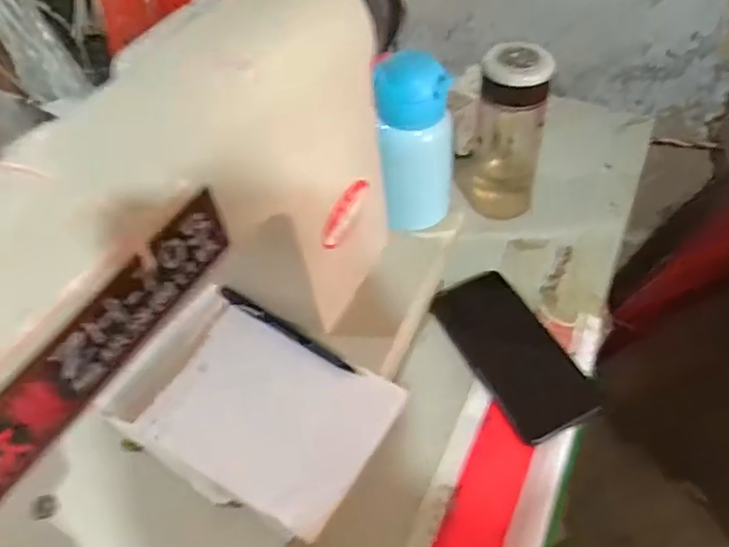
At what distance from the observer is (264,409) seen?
0.455 m

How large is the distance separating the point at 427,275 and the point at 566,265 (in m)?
0.160

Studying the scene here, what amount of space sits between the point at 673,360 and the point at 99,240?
0.953 meters

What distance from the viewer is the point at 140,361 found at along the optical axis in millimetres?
474

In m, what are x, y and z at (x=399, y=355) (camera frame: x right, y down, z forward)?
(0.031, 0.070, 0.510)

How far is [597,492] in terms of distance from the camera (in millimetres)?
921

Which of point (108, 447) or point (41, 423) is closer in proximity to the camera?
point (41, 423)

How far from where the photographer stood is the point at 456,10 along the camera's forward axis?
2.792ft

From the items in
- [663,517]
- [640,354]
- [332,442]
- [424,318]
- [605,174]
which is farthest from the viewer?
[640,354]

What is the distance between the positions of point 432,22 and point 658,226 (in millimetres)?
493

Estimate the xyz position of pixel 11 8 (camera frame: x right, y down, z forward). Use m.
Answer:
(-0.684, -0.514, 1.195)

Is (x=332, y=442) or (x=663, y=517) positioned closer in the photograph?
(x=332, y=442)

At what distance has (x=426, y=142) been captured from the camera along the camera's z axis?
580 mm

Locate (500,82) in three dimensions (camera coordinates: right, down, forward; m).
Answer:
(0.124, -0.174, 0.536)

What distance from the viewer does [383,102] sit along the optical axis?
0.541 m

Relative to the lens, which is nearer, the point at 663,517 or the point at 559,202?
the point at 559,202

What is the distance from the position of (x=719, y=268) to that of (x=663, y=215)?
139 millimetres

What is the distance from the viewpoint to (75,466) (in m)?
0.440

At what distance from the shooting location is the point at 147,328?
30.1 cm

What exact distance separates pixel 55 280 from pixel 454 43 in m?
0.761

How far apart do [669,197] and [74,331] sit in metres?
0.916

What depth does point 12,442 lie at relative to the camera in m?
0.251

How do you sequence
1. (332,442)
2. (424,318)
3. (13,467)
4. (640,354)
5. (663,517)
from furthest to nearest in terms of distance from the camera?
(640,354), (663,517), (424,318), (332,442), (13,467)
